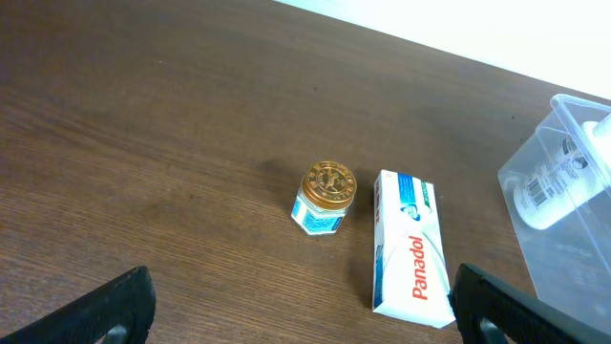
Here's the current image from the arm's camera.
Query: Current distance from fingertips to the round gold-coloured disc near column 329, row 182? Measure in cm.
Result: The gap is 13.3 centimetres.
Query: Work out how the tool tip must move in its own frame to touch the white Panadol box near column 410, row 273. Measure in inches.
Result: In the end effector's own frame, reaching the white Panadol box near column 410, row 273 takes a move of 2.9 inches to the right, 3.4 inches down and 3.7 inches forward.
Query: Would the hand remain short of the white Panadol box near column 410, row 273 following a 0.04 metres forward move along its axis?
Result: Yes.
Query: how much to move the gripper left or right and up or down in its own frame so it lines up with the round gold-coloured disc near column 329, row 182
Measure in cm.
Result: It's 1.7 centimetres to the right and 3.3 centimetres down in the gripper's frame.
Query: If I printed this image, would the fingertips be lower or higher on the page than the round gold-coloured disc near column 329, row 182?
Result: In the image, the fingertips appear lower than the round gold-coloured disc near column 329, row 182.
